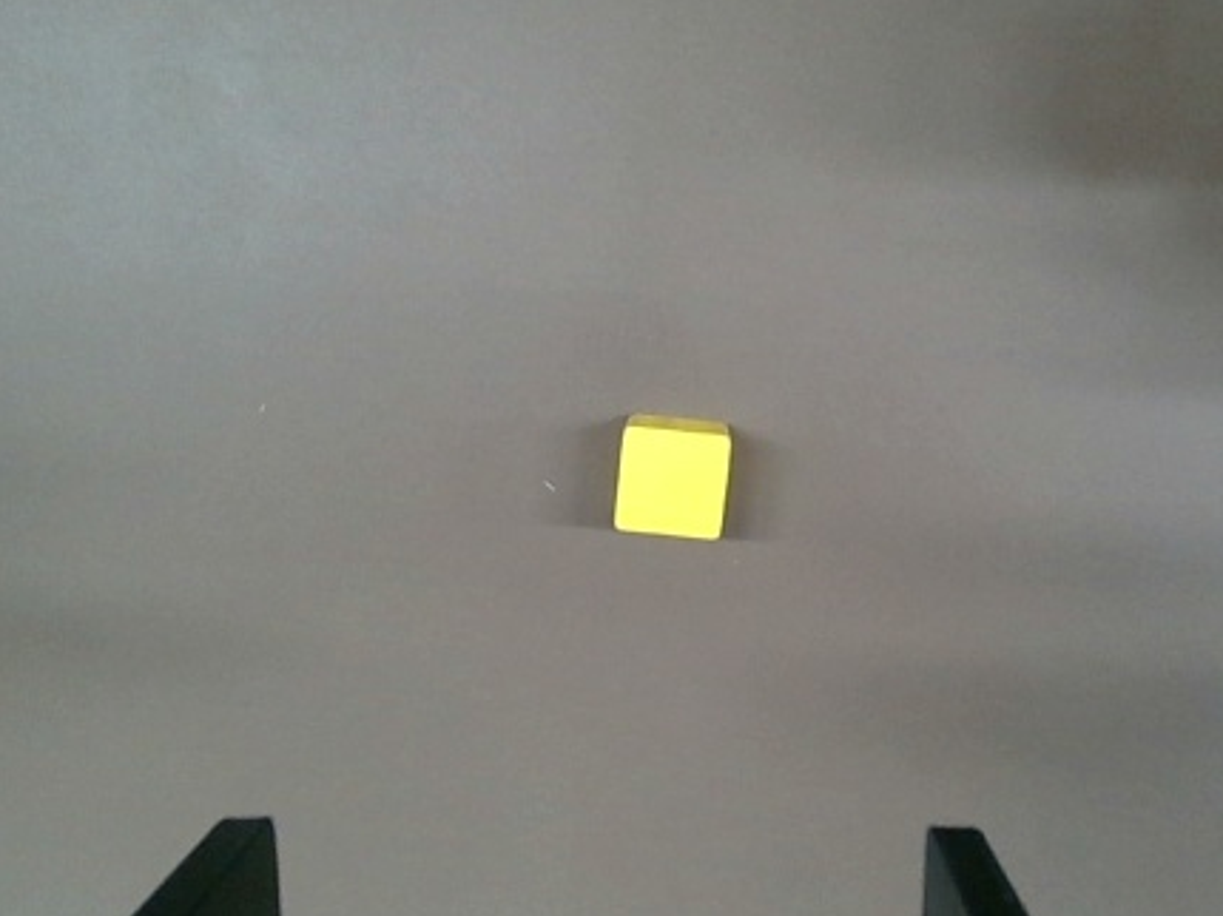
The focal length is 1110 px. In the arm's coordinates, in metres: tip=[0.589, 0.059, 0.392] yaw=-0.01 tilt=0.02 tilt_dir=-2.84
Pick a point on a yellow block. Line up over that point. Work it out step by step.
Yellow block: pixel (678, 479)
Where the gripper would land: (670, 488)
Offset right in the image ≈ 0.004 m
Offset up in the image ≈ 0.005 m
Image right, in the arm's axes = (cos(yaw), sin(yaw)) = (cos(-0.01), sin(-0.01)) = (1.000, -0.010)
Image up, in the arm's axes = (-sin(yaw), cos(yaw)) = (0.010, 1.000)
Move = offset right × image right + offset up × image up = 0.004 × (1.000, -0.010) + 0.005 × (0.010, 1.000) = (0.004, 0.005) m
Goal = tip + move = (0.589, 0.059) + (0.004, 0.005) = (0.593, 0.064) m
Distance to move = √(0.004² + 0.005²) = 0.006 m
Already lined up (within 0.02 m)? 0.006 < 0.02, so yes
